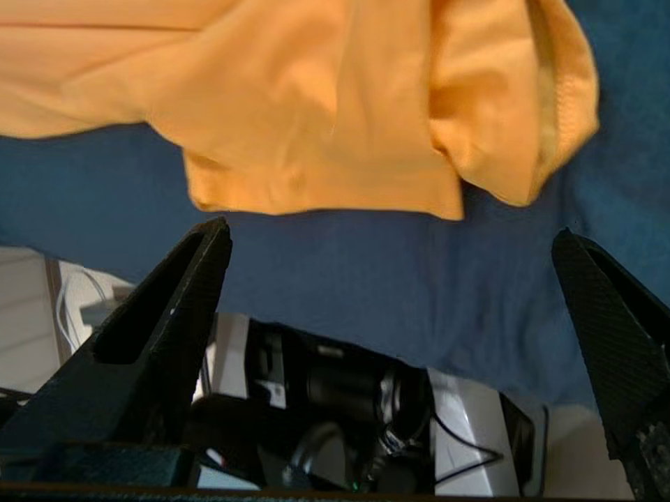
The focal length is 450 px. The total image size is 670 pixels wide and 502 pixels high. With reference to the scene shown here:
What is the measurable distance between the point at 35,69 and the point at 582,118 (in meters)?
0.316

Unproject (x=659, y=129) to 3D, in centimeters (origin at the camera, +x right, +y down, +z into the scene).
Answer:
(11.5, -4.3, 15.2)

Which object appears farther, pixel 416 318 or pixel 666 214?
pixel 416 318

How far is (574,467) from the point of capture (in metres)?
0.773

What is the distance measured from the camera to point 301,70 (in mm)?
196

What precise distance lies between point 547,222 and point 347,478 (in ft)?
1.405

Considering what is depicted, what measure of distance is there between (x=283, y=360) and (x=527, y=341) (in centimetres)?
57.9

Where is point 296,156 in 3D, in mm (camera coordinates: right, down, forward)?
(-18, -45, 215)

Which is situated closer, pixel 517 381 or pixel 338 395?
pixel 517 381

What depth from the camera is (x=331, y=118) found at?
194mm

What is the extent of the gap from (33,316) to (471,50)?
155.5cm

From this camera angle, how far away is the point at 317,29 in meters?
0.188

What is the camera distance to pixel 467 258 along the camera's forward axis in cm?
20.2

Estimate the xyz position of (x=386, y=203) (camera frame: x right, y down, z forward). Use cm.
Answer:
(2.3, -2.2, 20.3)

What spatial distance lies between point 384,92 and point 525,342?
5.27 inches

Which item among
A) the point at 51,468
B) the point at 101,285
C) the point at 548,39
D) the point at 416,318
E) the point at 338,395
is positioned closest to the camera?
the point at 51,468

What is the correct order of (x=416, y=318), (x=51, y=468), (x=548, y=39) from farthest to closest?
(x=416, y=318), (x=548, y=39), (x=51, y=468)

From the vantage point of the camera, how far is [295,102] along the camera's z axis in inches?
7.99

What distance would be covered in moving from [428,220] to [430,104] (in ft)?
0.187

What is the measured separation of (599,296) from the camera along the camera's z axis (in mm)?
95

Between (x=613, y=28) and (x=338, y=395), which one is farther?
(x=338, y=395)

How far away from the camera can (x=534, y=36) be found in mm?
150

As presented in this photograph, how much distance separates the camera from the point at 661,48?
147mm
